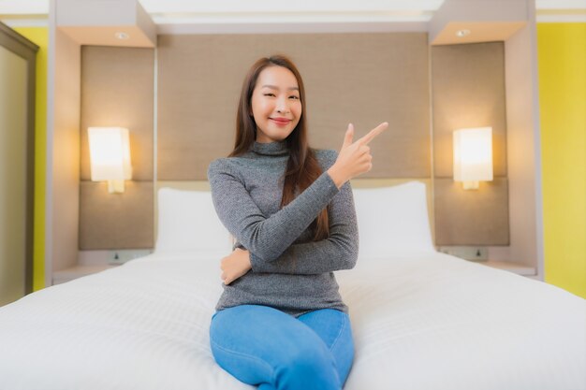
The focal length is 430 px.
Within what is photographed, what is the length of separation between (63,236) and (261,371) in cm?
219

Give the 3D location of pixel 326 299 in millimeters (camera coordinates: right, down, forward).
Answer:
(91, 288, 1170)

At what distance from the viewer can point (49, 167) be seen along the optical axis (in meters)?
2.49

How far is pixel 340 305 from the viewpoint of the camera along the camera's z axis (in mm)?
1196

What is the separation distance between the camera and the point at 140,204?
2.83 m

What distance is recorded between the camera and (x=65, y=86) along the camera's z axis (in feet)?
8.66

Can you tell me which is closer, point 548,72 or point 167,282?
point 167,282

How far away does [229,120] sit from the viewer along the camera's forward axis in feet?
9.38

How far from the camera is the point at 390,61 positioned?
2.89m

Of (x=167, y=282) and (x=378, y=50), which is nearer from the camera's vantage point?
(x=167, y=282)

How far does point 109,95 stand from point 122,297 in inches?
71.5

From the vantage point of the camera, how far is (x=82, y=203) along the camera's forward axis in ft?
9.25

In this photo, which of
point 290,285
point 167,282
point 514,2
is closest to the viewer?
point 290,285

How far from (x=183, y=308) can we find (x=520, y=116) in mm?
2353

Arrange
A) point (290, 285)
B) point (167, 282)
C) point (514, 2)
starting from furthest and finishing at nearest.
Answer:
point (514, 2)
point (167, 282)
point (290, 285)

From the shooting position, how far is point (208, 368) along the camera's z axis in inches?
38.8

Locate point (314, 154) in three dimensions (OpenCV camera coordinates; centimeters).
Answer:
(7, -13, 138)

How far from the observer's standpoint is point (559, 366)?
96 cm

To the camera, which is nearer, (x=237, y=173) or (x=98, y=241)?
(x=237, y=173)

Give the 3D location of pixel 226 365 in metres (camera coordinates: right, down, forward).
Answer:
(-0.15, 0.39, 0.98)

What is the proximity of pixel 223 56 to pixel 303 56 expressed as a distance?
542mm

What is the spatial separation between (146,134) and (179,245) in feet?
2.84

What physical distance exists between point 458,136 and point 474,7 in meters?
0.77
